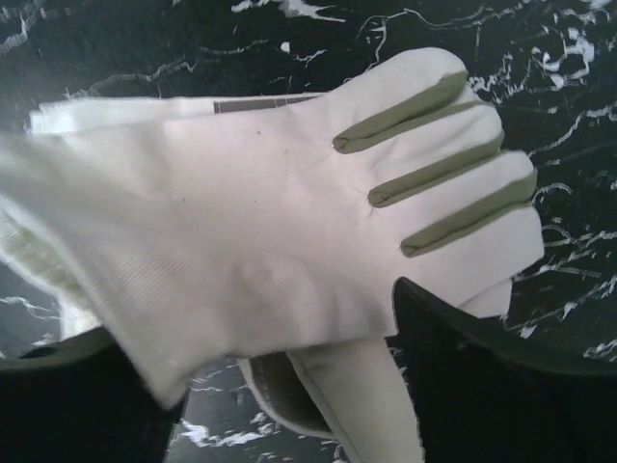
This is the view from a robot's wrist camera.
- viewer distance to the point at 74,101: 198 mm.
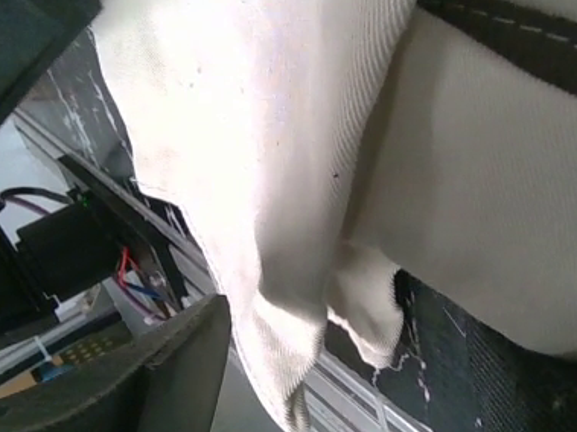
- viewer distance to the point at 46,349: 796 mm.
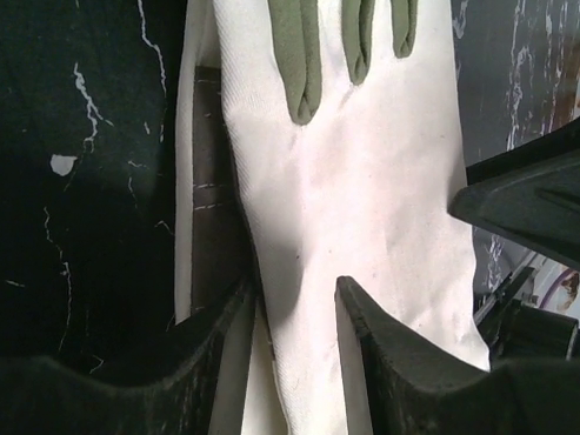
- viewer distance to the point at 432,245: 210 mm.
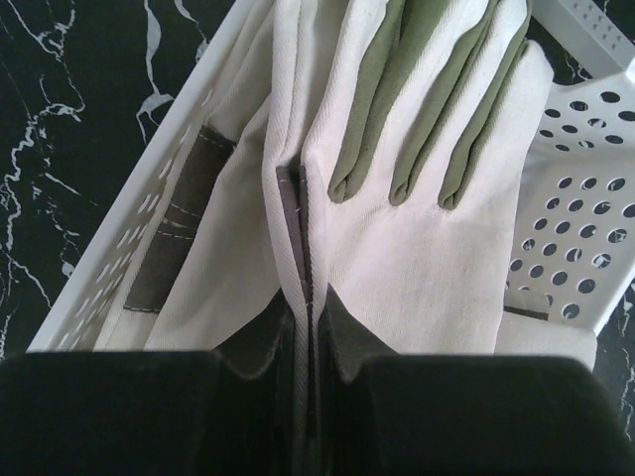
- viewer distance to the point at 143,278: 170 mm.
